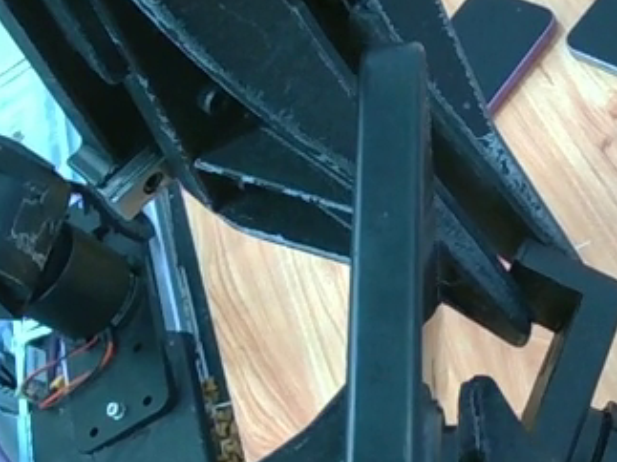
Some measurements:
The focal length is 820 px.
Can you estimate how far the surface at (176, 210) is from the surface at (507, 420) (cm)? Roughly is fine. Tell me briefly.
About 50 cm.

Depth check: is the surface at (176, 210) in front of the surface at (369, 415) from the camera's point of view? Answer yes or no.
no

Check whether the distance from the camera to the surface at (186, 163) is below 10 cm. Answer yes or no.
no

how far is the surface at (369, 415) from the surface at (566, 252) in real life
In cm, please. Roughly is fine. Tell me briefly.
About 10 cm, straight-line.

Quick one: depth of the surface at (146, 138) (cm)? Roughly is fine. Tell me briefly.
About 19 cm.

